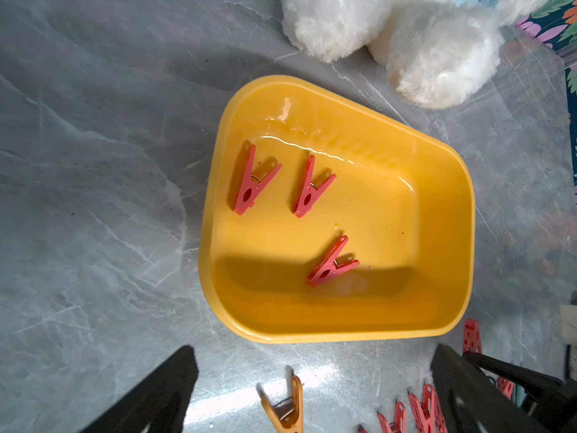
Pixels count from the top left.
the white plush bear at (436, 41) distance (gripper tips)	195 millimeters.
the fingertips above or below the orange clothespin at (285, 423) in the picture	Above.
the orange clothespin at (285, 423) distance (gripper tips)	160 millimeters.
